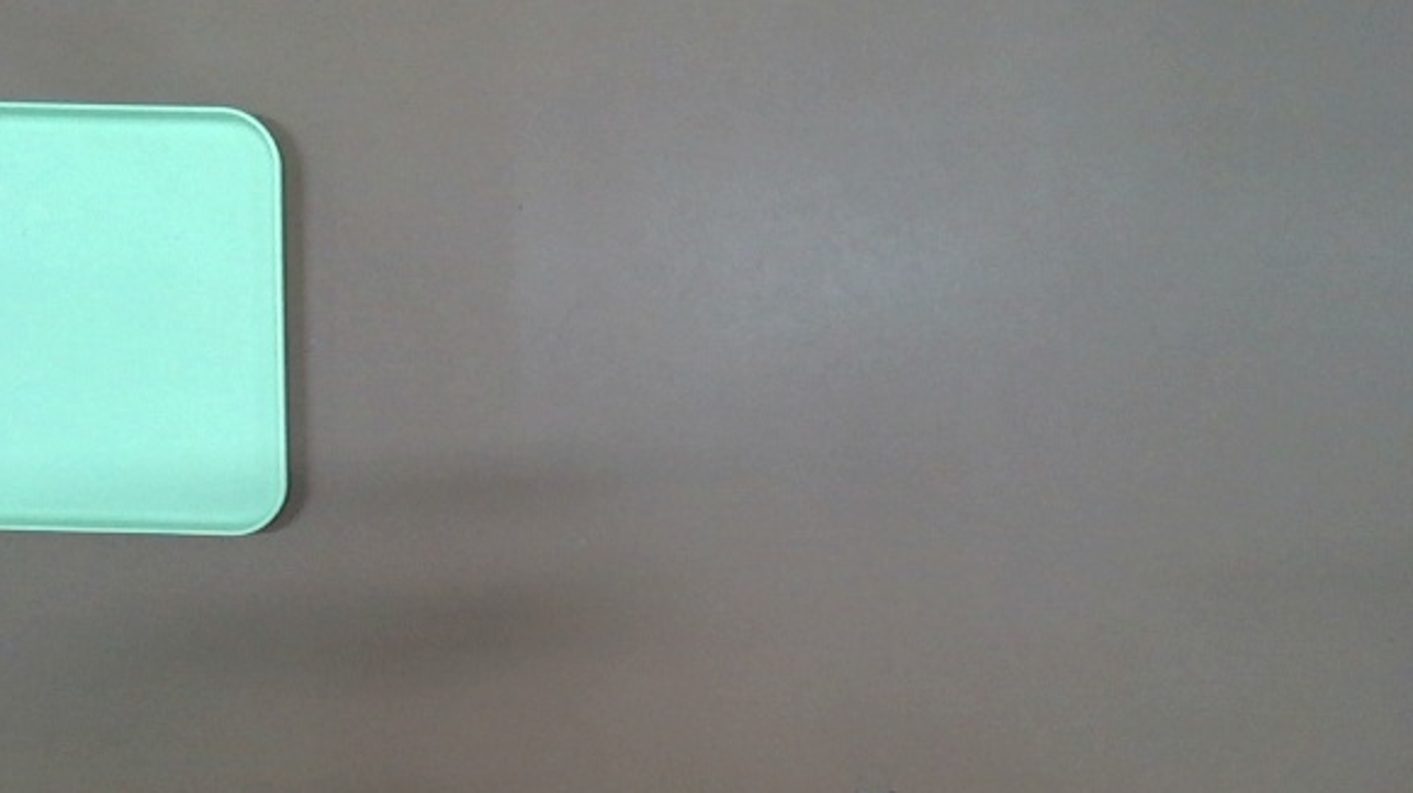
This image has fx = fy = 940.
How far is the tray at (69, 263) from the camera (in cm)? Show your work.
Actual span ≈ 26.6 cm
Edge pixels: (71, 105), (71, 529)
Span in pixels = 529 − 105 = 424 px
Depth = focal length × actual span / span in pixels = 940 × 26.6 / 424 = 59.0 cm
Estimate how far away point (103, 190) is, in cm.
58.2
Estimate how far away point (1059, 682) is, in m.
0.620
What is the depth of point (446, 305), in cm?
59.4
